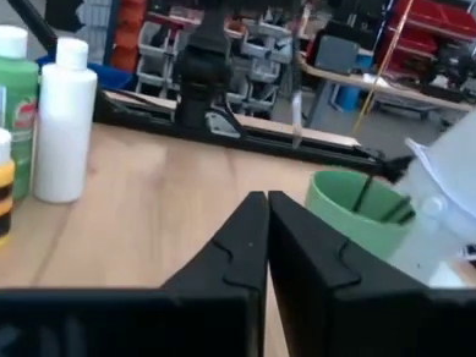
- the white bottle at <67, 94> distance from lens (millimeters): 362
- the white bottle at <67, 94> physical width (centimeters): 4.6
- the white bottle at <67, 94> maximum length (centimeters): 16.2
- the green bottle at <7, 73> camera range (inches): 13.3
